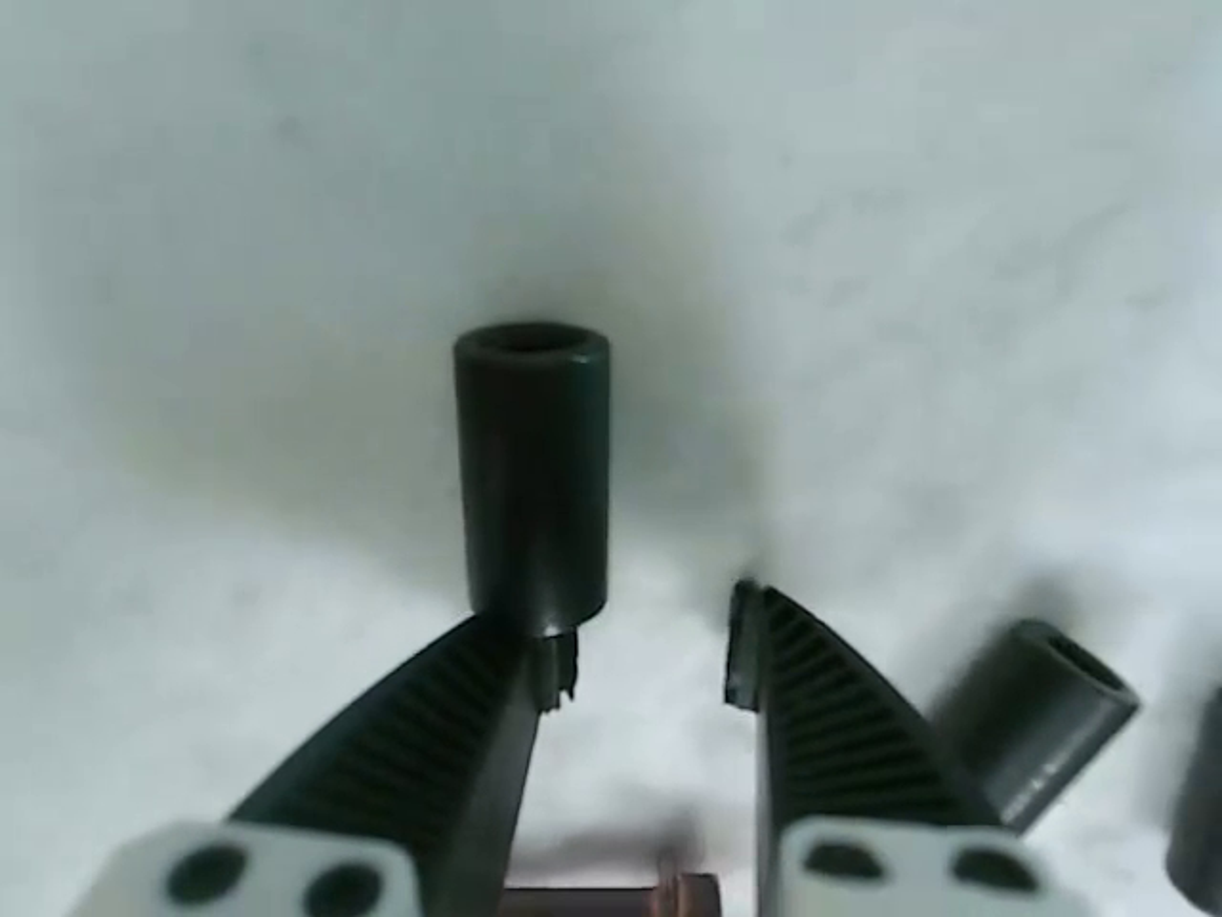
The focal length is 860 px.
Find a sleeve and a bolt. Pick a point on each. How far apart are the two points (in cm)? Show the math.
Sleeve: pixel (531, 469), depth ≈ 10.4 cm
Bolt: pixel (611, 891), depth ≈ 14.3 cm
Difference in the image plane ≈ 7.1 cm
Depth difference = 14.3 - 10.4 = 3.9 cm
Straight-line distance = sqrt(difference in the image plane^2 + depth difference^2) = sqrt(7.1^2 + 3.9^2) = 8.1 cm
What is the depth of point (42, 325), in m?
0.10
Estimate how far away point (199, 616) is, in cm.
11.8
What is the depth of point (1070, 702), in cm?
11.8
